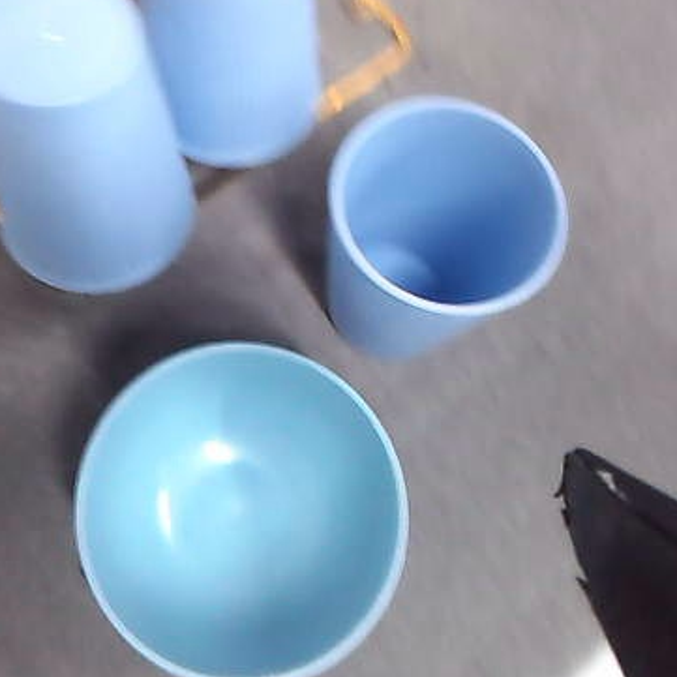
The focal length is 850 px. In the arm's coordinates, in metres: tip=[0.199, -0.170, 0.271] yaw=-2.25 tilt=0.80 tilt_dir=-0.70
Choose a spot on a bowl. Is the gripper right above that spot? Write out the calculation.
Bowl: at (240, 490)
Where the gripper would land: (238, 606)
Error right in the picture ≈ 0.001 m
Error up in the picture ≈ 0.046 m
Picture right, in the arm's axes = (cos(yaw), sin(yaw)) = (cos(-2.25), sin(-2.25)) = (-0.628, -0.778)
Picture up, in the arm's axes = (-sin(yaw), cos(yaw)) = (0.778, -0.628)
Move = error right × picture right + error up × picture up = 0.001 × (-0.628, -0.778) + 0.046 × (0.778, -0.628) = (0.035, -0.030) m
Target = tip + move = (0.199, -0.170) + (0.035, -0.030) = (0.234, -0.200) m
Length of the move = √(0.035² + (-0.030)²) = 0.046 m
Lined up (within 0.02 m)? 0.046 ≥ 0.02, so no
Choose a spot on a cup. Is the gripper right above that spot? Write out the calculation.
Cup: at (449, 210)
Where the gripper would land: (238, 606)
Error right in the picture ≈ 0.091 m
Error up in the picture ≈ 0.157 m
Picture right, in the arm's axes = (cos(yaw), sin(yaw)) = (cos(-2.25), sin(-2.25)) = (-0.628, -0.778)
Picture up, in the arm's axes = (-sin(yaw), cos(yaw)) = (0.778, -0.628)
Move = error right × picture right + error up × picture up = 0.091 × (-0.628, -0.778) + 0.157 × (0.778, -0.628) = (0.065, -0.169) m
Target = tip + move = (0.199, -0.170) + (0.065, -0.169) = (0.264, -0.339) m
Length of the move = √(0.065² + (-0.169)²) = 0.181 m
Lined up (within 0.02 m)? 0.181 ≥ 0.02, so no
